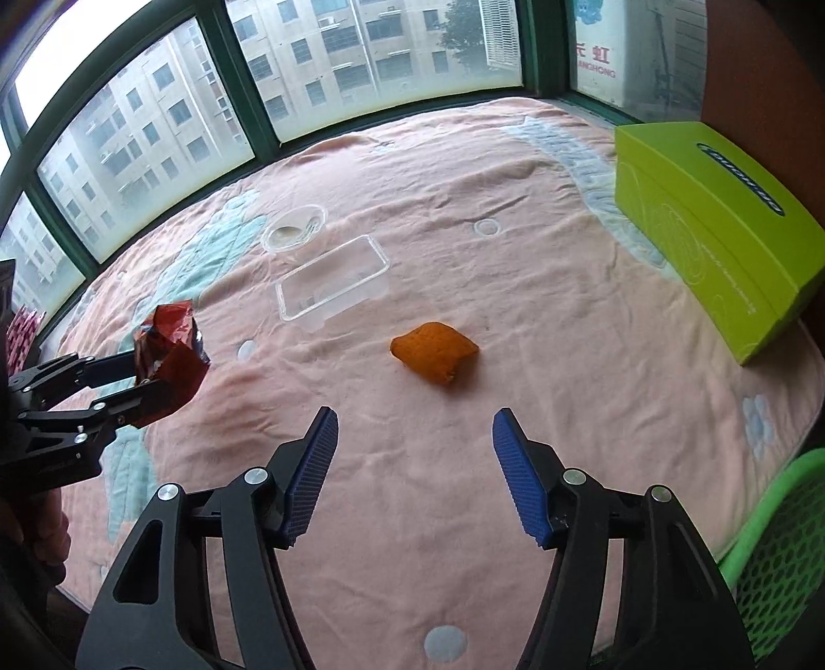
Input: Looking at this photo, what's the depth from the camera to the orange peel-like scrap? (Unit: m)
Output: 0.177 m
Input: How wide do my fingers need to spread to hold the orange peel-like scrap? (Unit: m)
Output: 0.042 m
